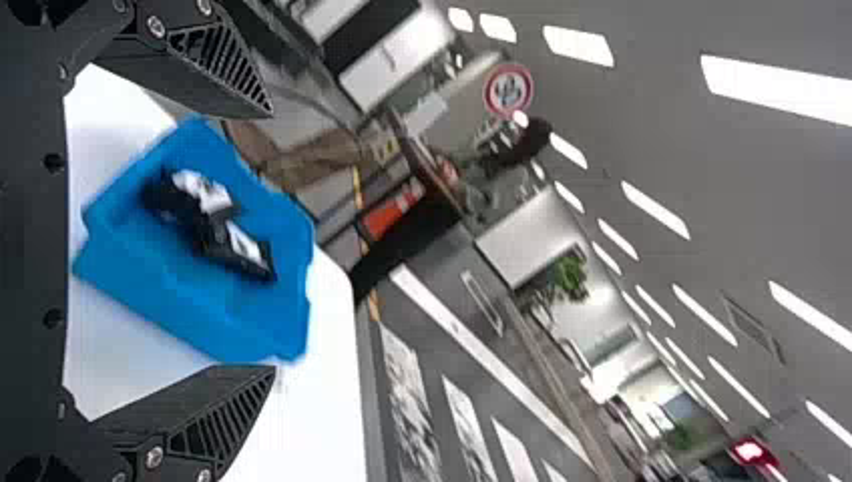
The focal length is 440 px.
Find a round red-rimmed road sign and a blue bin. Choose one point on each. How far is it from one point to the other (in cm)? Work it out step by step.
Round red-rimmed road sign: pixel (509, 87), depth ≈ 392.2 cm
Blue bin: pixel (195, 306), depth ≈ 40.0 cm
Difference in the image plane ≈ 170.0 cm
Depth difference = 392.2 − 40.0 = 352.2 cm
Straight-line distance = √(difference in the image plane² + depth difference²) = √(170.0² + 352.2²) = 391.1 cm
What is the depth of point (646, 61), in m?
3.34
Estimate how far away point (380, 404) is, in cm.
230.7
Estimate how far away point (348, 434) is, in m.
0.57
